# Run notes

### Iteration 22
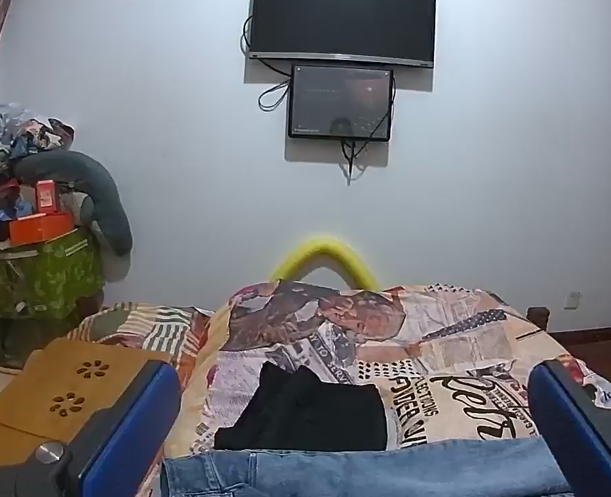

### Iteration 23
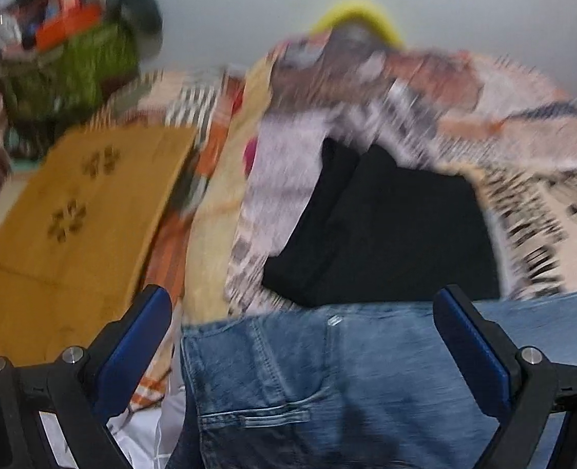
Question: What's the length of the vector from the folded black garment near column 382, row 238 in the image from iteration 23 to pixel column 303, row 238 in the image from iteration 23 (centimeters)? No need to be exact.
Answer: 9 centimetres

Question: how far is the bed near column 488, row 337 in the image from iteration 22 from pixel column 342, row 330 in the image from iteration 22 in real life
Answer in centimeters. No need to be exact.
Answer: 33 centimetres

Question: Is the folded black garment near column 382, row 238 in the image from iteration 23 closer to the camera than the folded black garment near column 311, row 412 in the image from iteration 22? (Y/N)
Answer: Y

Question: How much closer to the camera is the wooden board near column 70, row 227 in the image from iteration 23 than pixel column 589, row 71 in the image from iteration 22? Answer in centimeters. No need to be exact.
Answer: 112 centimetres

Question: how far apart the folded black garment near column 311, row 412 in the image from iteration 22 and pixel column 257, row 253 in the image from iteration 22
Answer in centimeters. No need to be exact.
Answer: 112 centimetres

